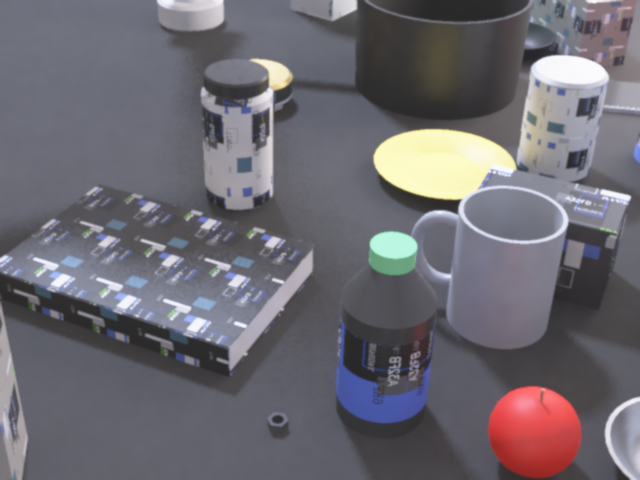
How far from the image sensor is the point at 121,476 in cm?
62.9

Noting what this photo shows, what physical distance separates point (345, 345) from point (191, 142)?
17.50 inches

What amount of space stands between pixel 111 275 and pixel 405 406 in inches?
10.51

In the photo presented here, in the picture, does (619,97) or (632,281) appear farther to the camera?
(619,97)

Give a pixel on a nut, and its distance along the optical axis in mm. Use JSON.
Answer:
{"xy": [277, 418], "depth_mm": 672}

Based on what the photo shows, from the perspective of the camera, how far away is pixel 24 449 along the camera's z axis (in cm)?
63.9

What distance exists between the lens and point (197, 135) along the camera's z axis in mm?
1031

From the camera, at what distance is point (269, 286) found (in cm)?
76.0

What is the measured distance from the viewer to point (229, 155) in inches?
34.08

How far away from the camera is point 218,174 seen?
2.891 ft

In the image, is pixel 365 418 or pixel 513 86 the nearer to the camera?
pixel 365 418

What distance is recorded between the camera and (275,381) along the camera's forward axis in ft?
2.327

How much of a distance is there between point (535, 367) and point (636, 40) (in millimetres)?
722

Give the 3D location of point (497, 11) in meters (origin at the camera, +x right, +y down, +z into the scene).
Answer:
(0.217, -0.279, 1.168)

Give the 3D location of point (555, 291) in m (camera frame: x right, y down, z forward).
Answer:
(0.197, 0.043, 0.799)

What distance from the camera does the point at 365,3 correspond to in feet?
3.482

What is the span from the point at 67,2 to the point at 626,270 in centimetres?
89.1

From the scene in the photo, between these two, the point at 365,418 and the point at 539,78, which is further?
the point at 539,78

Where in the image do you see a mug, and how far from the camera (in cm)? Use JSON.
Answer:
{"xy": [496, 269], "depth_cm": 70.8}
